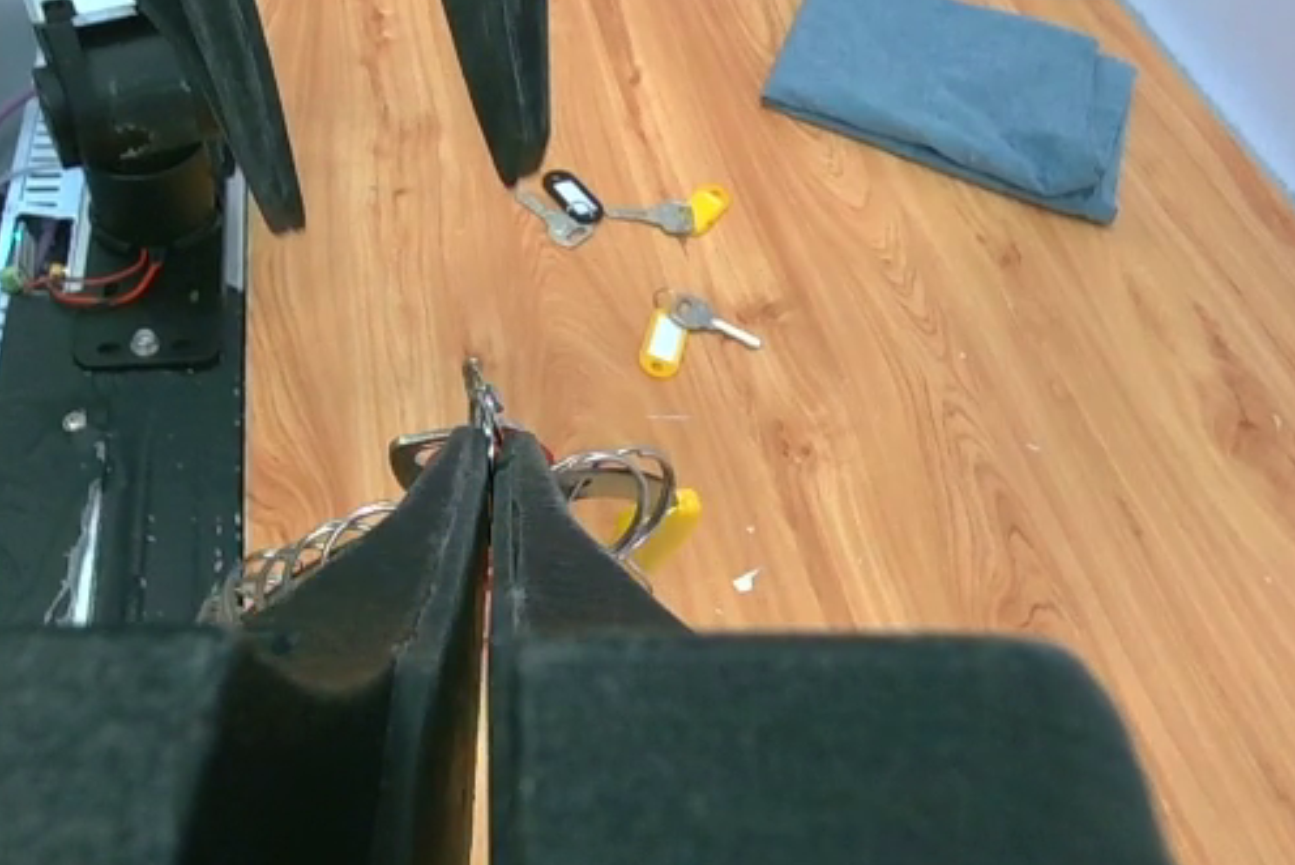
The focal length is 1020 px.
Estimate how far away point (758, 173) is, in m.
0.66
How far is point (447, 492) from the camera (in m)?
0.12
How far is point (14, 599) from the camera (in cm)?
42.4
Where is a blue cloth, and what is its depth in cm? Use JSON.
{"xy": [1001, 100], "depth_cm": 71.0}
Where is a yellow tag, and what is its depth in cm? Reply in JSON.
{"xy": [711, 199], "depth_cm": 63.1}
